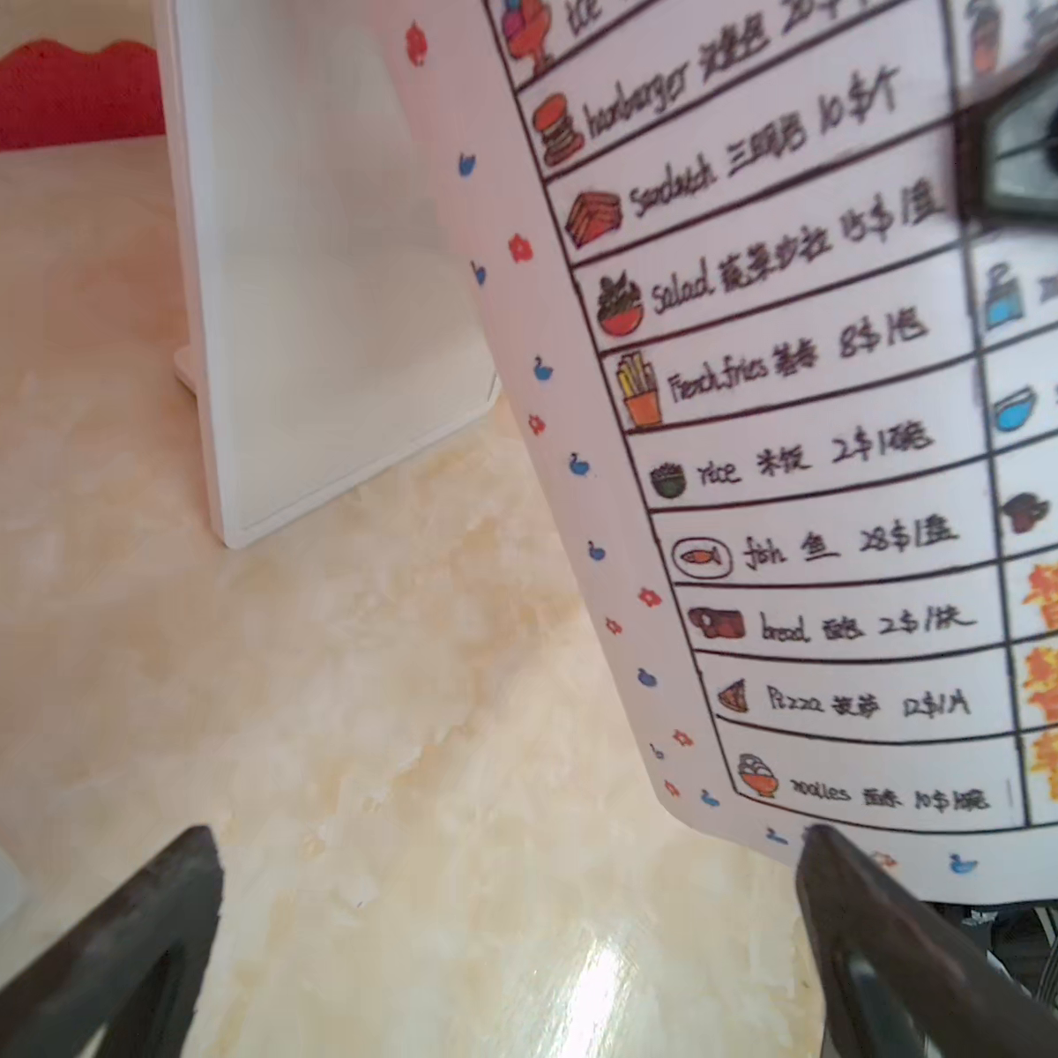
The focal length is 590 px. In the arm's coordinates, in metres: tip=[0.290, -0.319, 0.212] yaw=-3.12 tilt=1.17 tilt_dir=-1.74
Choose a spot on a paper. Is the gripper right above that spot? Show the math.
Paper: at (849, 406)
Going straight down, the gripper lands at: (310, 948)
Offset right in the picture: about 0.055 m
Offset up in the picture: about 0.073 m
Picture right, in the arm's axes = (cos(yaw), sin(yaw)) = (cos(-3.12), sin(-3.12)) = (-1.000, -0.022)
Picture up, in the arm's axes = (-sin(yaw), cos(yaw)) = (0.022, -1.000)
Move = offset right * picture right + offset up * picture up = 0.055 * (-1.000, -0.022) + 0.073 * (0.022, -1.000) = (-0.053, -0.074) m
New position = tip + move = (0.290, -0.319) + (-0.053, -0.074) = (0.237, -0.393) m
Length of the move = sqrt((-0.053)^2 + (-0.074)^2) = 0.091 m
Lined up (within 0.02 m)? 0.091 >= 0.02, so no
